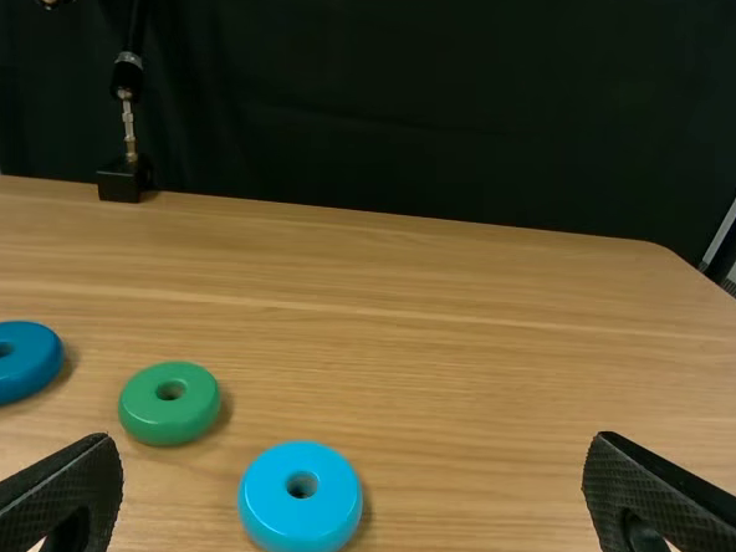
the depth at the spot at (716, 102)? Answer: 69.1 cm
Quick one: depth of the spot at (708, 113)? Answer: 69.7 cm
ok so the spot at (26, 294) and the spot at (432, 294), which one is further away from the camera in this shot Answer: the spot at (432, 294)
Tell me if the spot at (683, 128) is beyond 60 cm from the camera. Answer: yes
